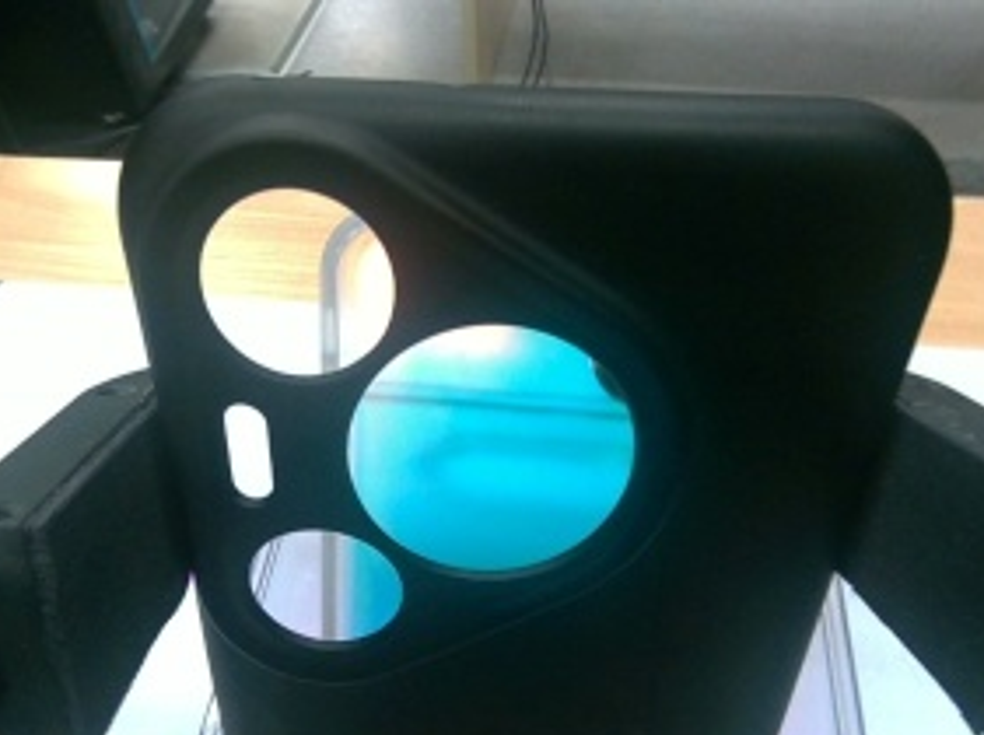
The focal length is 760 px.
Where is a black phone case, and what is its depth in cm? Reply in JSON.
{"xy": [702, 232], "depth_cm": 7.3}
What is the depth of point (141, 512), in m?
0.080
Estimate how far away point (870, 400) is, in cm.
8.1
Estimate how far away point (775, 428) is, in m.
0.081
